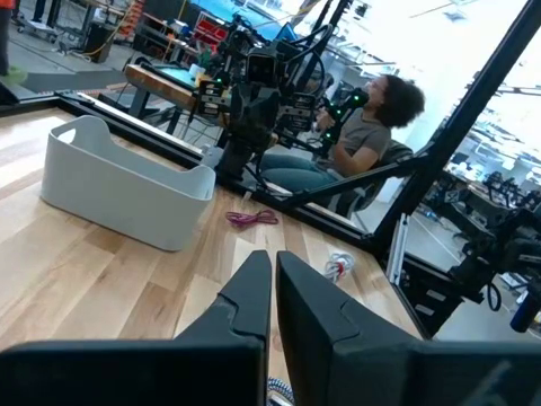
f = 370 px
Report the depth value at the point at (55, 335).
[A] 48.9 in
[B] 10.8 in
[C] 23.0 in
B
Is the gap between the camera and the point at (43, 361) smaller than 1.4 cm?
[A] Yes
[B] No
B
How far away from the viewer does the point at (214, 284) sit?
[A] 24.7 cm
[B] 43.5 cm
B
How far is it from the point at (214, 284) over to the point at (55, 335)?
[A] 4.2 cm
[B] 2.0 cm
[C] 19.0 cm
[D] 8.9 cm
C
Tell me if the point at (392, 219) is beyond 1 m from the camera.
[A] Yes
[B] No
B
